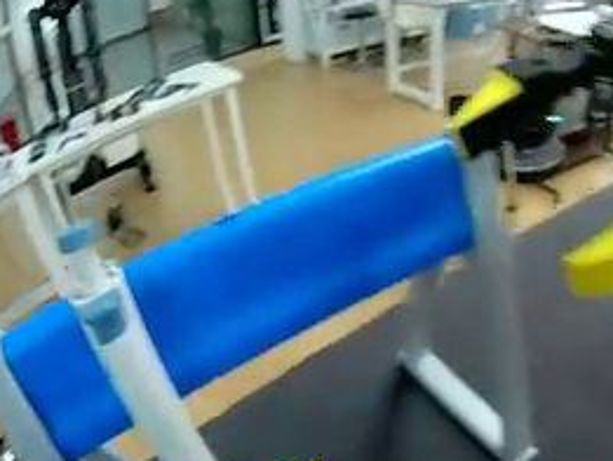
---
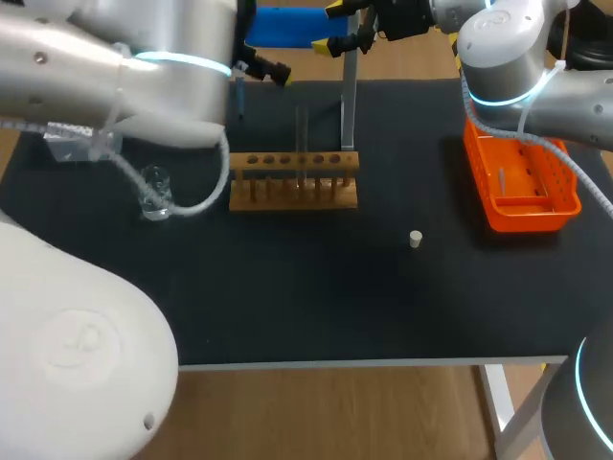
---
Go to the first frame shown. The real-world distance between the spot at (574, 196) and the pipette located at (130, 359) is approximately 222.1 centimetres.
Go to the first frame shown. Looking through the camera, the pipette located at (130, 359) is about 19.4 centimetres away.
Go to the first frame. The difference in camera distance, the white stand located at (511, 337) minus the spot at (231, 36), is -528.0 centimetres.
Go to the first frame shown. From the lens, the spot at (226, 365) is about 24.5 centimetres away.
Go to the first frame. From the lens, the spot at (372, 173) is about 25.6 centimetres away.
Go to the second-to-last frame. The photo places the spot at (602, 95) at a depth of 230.6 centimetres.
